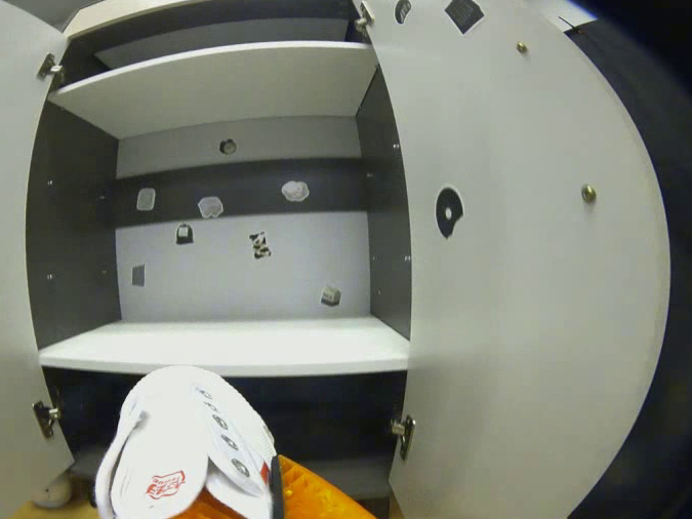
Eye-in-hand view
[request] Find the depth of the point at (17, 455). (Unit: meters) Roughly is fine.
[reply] 0.17
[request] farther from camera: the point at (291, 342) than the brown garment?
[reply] no brown garment visible
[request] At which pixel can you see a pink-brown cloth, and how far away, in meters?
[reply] not in frame
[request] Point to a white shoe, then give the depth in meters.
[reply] (179, 430), 0.10m
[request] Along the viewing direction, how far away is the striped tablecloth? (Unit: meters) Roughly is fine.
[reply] can't see any striped tablecloth
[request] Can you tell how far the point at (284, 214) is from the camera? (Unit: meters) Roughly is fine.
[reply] 0.62
